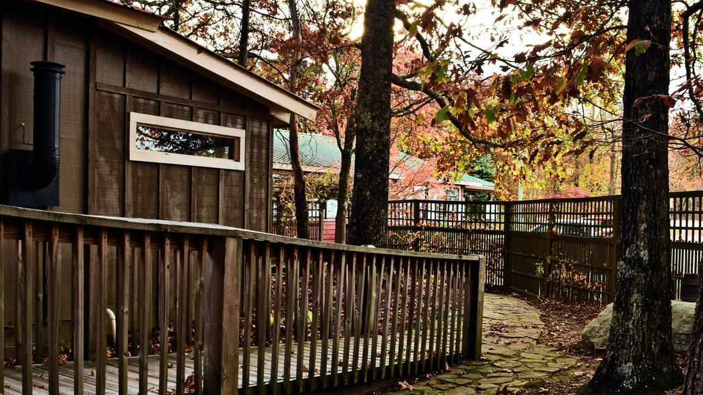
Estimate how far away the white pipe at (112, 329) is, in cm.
635.5
